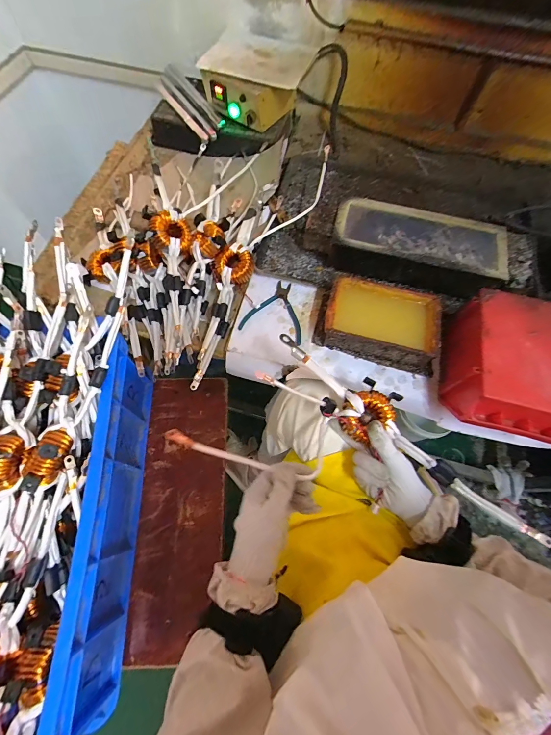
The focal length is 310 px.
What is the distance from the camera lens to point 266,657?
32.7cm

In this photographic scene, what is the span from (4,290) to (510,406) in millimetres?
798

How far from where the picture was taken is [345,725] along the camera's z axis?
0.612ft

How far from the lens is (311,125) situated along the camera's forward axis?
93.8 centimetres

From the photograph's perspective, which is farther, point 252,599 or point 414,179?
point 414,179

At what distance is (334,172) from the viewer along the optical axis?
0.846m

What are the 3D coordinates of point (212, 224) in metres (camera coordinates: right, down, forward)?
(-0.130, -0.292, 0.631)

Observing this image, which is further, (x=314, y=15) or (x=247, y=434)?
(x=247, y=434)

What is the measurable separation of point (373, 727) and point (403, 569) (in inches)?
7.18

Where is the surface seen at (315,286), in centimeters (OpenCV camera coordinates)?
(8.6, -17.3, 65.7)

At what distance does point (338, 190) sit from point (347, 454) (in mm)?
695

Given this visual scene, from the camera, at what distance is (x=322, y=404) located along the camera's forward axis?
1.522 ft

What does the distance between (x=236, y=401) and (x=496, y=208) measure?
1015mm

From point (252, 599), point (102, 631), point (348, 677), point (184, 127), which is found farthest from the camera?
point (184, 127)

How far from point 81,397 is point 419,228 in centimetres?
71.6

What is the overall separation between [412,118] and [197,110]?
25.08 inches

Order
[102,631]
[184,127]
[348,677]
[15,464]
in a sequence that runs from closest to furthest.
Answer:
[348,677] → [15,464] → [102,631] → [184,127]

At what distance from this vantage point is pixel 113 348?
1.680 ft

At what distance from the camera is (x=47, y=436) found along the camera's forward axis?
440 mm

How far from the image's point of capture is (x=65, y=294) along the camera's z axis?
488 millimetres

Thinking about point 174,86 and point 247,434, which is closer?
point 174,86

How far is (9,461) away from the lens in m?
0.425

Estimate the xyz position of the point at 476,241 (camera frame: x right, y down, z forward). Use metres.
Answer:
(0.404, -0.253, 0.622)
